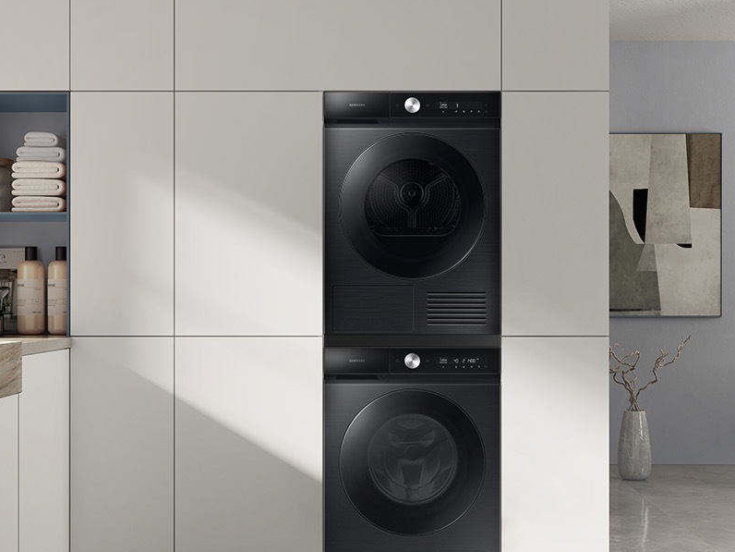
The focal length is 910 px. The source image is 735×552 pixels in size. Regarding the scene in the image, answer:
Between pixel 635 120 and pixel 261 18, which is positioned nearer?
pixel 261 18

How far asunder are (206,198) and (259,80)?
0.43 m

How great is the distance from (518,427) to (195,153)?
4.66 ft

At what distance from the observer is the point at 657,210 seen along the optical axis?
18.4ft

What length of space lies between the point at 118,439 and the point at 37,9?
1.46 m

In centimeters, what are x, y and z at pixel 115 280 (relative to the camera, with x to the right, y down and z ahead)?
(-85, 2, 308)

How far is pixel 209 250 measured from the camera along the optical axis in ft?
10.1

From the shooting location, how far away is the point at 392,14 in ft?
10.1

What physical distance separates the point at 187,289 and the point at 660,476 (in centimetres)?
341

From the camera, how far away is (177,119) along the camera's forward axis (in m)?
3.08

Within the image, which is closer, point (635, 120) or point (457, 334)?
point (457, 334)

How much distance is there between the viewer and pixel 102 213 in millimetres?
3085

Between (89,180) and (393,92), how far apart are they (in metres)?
1.07

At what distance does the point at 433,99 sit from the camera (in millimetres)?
3074

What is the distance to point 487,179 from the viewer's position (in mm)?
3076

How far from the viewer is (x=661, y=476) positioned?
17.3ft

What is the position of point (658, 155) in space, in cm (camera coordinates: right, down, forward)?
(180, -74, 560)

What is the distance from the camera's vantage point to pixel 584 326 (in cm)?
303

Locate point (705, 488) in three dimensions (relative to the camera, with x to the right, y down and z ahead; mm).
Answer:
(1858, 1166, 4909)

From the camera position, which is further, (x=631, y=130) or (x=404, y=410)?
(x=631, y=130)

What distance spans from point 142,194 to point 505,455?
59.0 inches
